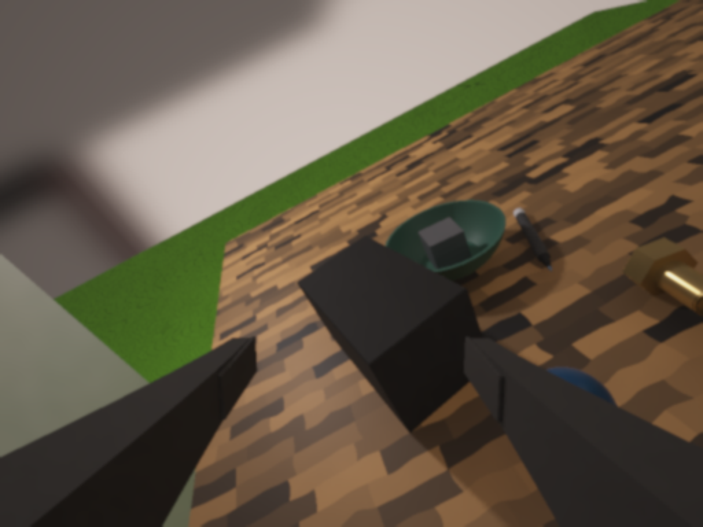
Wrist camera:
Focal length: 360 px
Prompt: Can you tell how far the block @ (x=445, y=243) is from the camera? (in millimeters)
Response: around 323 millimetres

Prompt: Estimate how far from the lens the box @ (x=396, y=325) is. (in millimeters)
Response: around 210 millimetres

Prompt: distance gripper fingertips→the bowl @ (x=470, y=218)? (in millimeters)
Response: around 268 millimetres

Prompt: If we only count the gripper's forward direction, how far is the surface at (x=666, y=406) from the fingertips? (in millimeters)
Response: around 47 millimetres

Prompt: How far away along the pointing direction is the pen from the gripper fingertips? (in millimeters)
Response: around 189 millimetres

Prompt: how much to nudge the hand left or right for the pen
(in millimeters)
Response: 154 millimetres right

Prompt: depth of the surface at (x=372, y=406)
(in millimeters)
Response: around 259 millimetres

